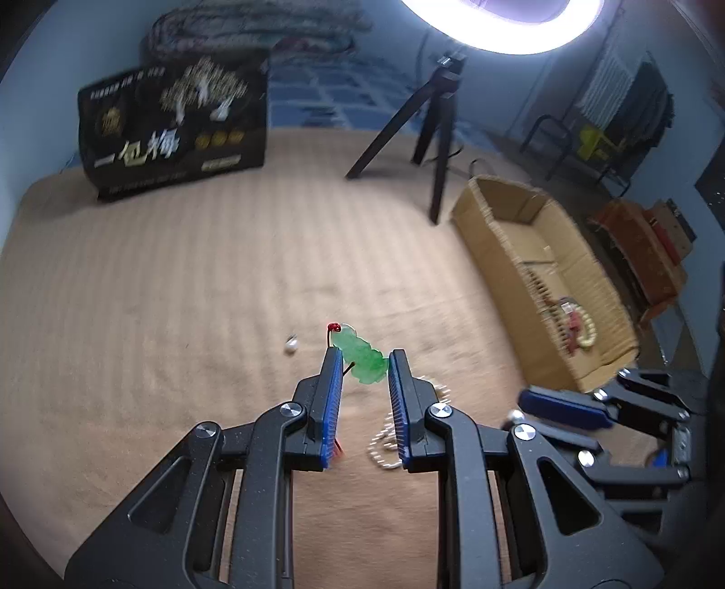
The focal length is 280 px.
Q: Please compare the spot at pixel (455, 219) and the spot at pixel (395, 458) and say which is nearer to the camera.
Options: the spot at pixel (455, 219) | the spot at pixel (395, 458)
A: the spot at pixel (395, 458)
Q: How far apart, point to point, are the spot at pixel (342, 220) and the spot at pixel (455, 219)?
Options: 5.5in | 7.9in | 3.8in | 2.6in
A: 5.5in
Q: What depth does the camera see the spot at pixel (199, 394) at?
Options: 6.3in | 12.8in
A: 6.3in
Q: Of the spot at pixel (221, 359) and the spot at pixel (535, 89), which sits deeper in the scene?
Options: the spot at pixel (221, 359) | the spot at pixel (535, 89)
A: the spot at pixel (535, 89)
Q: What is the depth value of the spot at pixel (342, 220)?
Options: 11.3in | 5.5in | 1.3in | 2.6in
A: 11.3in
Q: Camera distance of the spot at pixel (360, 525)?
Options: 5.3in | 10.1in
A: 5.3in
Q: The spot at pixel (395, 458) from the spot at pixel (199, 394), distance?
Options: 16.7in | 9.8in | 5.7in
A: 5.7in
